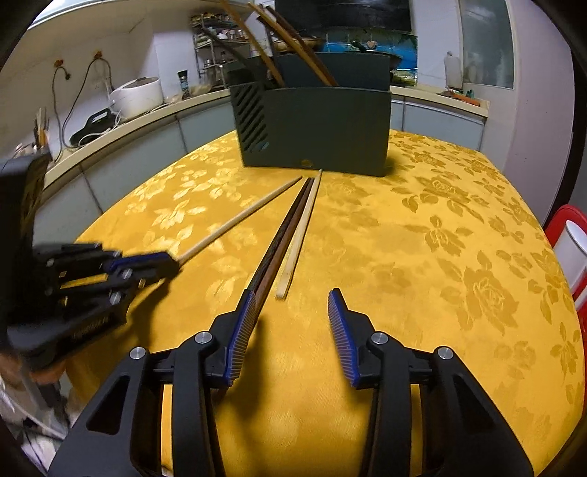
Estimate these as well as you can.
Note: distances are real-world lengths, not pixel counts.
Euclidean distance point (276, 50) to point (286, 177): 118 cm
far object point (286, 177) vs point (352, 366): Point (286, 177)
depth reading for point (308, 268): 17 cm
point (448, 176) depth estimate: 27 cm
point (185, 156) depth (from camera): 41 cm
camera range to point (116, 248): 20 cm
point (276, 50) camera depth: 93 cm
